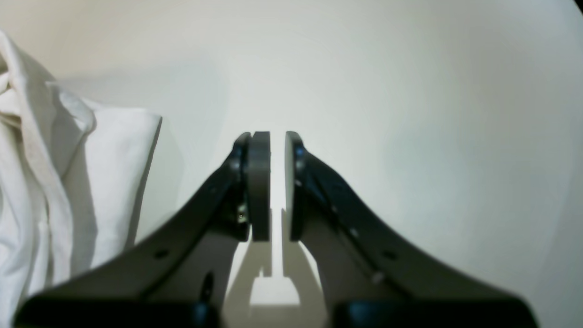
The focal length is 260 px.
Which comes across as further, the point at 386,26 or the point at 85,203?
the point at 386,26

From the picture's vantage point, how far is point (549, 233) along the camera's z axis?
0.199m

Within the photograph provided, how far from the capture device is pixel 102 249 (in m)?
0.177

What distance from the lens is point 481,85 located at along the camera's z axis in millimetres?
253

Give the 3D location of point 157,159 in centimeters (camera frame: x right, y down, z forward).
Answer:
(-10.7, -0.3, 20.5)

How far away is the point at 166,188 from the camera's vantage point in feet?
0.646

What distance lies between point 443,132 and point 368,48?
0.367 ft

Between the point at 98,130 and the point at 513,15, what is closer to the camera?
the point at 98,130

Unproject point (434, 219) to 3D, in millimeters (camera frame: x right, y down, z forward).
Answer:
(110, 43, 198)

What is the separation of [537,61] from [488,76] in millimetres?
67

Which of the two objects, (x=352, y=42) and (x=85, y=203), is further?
(x=352, y=42)

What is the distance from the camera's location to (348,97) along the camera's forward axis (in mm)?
238

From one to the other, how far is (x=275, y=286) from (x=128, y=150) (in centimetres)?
15.4

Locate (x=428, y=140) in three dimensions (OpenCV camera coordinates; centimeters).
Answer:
(12.0, -2.1, 22.5)

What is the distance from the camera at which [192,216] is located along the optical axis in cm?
7.1

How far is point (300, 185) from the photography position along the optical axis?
88mm

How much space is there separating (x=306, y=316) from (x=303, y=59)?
22.0cm

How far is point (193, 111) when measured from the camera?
224mm

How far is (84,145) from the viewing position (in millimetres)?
203

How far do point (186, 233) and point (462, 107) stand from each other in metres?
0.267

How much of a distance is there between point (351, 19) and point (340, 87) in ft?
0.305
